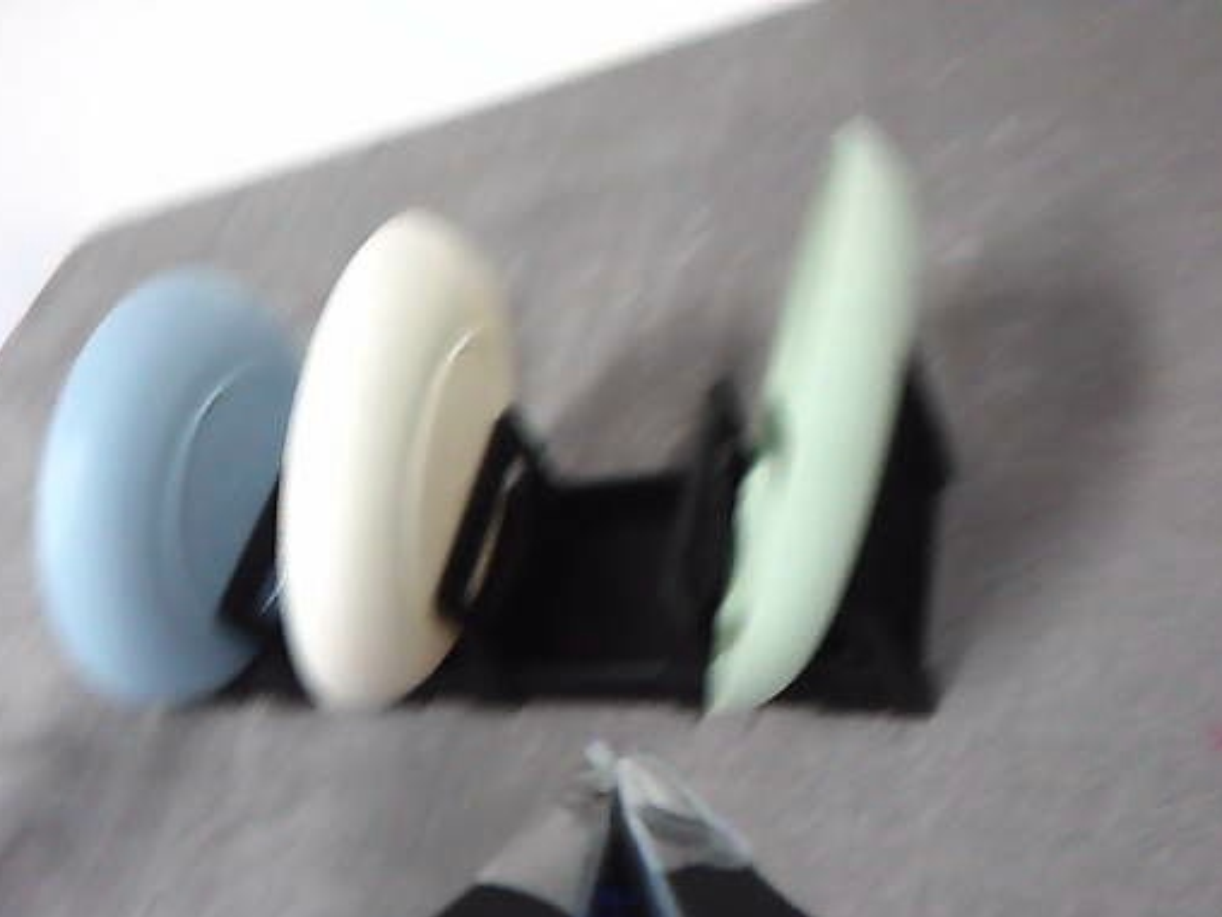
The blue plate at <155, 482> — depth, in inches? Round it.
17in

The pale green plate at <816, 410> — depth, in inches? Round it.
11in

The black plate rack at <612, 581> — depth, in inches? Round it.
19in

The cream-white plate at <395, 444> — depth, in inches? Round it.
14in

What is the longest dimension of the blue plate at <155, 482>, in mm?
188mm

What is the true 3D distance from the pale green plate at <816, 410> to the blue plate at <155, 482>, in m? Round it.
0.29m

